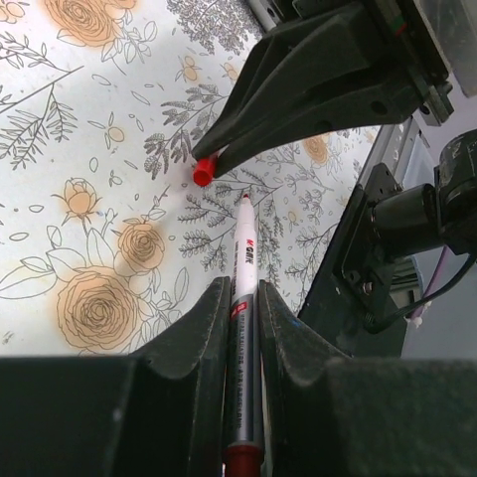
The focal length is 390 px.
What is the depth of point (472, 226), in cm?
30.7
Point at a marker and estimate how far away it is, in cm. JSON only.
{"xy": [243, 454], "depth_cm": 8.6}
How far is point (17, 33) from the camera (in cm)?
19.2
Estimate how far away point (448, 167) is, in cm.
32.3
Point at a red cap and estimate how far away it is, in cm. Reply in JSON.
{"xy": [207, 164], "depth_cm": 22.0}
